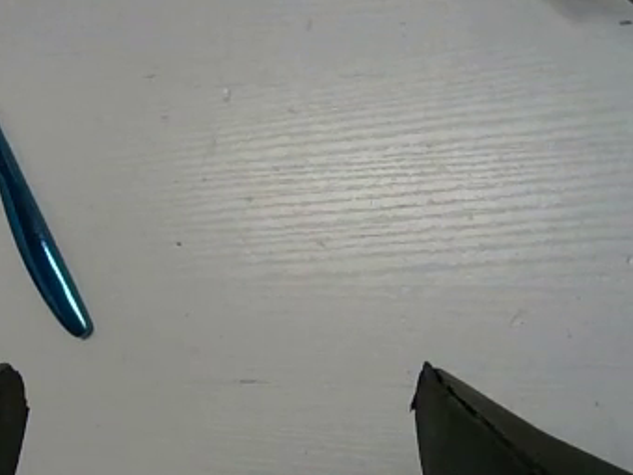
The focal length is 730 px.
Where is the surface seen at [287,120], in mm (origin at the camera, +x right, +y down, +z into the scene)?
(-13, -51, 325)

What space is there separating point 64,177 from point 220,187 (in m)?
0.081

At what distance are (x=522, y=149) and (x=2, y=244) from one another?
244mm

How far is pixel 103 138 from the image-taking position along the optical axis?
34.4 cm

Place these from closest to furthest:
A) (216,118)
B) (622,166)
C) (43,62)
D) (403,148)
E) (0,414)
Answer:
1. (0,414)
2. (622,166)
3. (403,148)
4. (216,118)
5. (43,62)

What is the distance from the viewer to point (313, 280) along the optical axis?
313 millimetres

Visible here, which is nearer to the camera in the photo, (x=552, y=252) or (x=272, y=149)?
(x=552, y=252)

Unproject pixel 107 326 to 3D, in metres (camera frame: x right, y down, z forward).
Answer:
(-0.098, 0.042, 0.332)

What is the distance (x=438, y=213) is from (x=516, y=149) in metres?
0.039

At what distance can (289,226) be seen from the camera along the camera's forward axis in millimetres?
318

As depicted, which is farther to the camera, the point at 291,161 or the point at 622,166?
the point at 291,161

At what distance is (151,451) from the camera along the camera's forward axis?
320 millimetres

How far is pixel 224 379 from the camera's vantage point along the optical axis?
0.316 metres

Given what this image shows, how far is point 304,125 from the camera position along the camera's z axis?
323 mm

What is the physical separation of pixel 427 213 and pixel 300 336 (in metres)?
0.073

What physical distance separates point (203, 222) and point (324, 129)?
67mm

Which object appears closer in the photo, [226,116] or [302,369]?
[302,369]

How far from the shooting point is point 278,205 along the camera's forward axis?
1.052 ft

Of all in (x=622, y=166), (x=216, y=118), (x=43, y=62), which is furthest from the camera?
(x=43, y=62)

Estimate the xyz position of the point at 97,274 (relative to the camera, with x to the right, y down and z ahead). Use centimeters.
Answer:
(-10.3, 1.7, 33.6)

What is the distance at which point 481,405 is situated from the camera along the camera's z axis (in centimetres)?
12.1

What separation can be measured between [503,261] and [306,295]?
0.081 m

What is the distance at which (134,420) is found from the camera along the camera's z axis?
323mm
